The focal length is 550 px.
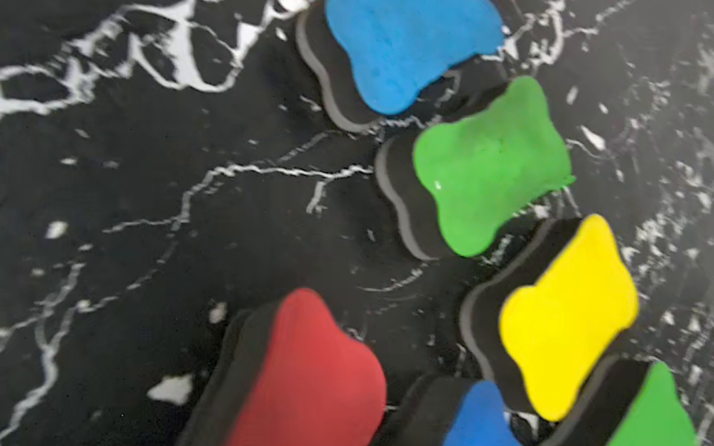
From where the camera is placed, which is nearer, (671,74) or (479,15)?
(479,15)

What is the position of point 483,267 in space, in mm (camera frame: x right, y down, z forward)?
(41, 14, 200)

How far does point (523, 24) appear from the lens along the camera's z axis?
238 millimetres

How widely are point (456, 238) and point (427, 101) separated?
0.174 ft

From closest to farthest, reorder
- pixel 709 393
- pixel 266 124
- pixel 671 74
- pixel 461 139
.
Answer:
pixel 266 124, pixel 461 139, pixel 709 393, pixel 671 74

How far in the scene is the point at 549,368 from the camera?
0.184 meters

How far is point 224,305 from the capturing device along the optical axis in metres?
0.138

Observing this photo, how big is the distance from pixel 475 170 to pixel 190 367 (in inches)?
3.89

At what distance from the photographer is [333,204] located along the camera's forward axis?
0.164 m

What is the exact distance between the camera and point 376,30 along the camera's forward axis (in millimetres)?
157

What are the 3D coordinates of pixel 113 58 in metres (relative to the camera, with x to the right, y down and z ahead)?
(-0.061, -0.038, 0.126)

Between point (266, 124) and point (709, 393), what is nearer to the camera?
point (266, 124)

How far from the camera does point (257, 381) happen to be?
0.115 metres

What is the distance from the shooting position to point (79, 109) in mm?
120

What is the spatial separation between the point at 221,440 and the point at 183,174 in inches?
2.38

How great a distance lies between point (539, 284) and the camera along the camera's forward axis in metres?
0.187

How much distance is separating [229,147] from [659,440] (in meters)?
0.179

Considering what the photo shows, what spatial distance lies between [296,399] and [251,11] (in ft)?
0.328

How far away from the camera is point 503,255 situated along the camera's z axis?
20.8cm

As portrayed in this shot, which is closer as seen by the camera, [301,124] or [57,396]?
[57,396]

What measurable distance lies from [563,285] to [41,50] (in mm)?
169

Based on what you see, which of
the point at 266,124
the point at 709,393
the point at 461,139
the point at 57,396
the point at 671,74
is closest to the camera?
the point at 57,396

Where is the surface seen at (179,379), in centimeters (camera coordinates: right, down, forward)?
(-4.3, 3.4, 12.9)
